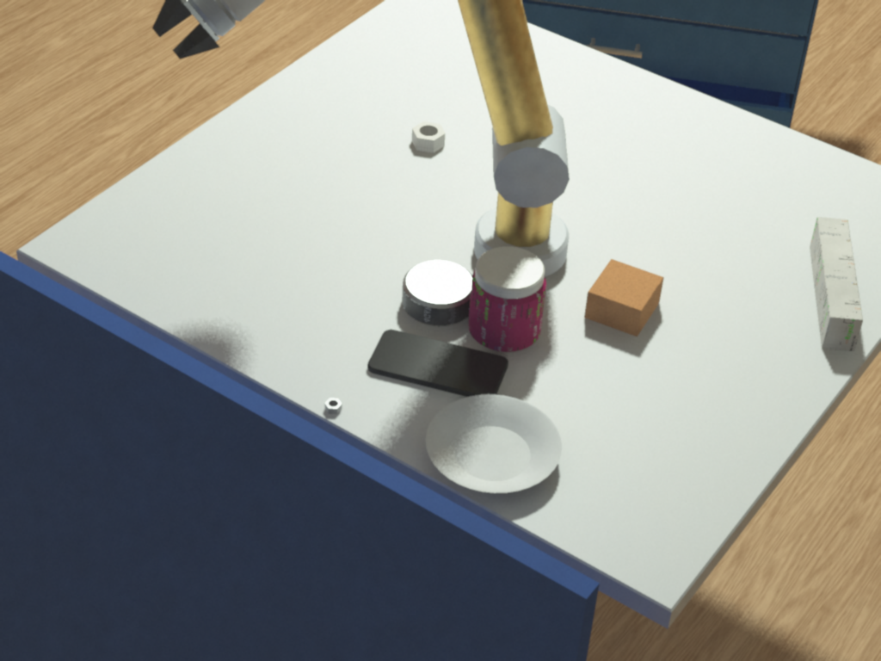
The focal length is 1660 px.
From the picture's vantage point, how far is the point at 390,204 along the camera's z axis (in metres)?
2.083

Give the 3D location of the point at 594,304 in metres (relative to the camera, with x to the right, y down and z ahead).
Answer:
(0.178, -0.030, 1.919)

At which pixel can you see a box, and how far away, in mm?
(624, 297), 1908 mm

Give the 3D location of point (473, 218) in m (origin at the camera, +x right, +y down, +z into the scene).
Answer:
(0.041, -0.140, 2.070)

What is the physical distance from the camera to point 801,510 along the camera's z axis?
2.642m

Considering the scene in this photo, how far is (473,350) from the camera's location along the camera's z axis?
187.7 centimetres

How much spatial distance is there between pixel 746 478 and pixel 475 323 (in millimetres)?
350

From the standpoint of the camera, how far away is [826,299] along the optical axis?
1.917 meters

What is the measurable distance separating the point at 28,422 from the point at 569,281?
66.1 centimetres

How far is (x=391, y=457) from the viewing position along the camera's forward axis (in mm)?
1762

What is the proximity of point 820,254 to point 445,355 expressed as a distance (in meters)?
0.476

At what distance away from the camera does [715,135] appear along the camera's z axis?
7.305 ft

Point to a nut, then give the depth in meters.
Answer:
(333,403), 1.811 meters

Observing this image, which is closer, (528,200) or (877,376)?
(528,200)

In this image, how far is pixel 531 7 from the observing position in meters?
3.047

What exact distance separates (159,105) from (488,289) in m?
1.728

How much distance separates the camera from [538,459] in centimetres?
175.5

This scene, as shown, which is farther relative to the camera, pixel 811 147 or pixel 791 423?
pixel 811 147

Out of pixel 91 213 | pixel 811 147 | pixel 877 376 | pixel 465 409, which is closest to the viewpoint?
pixel 465 409
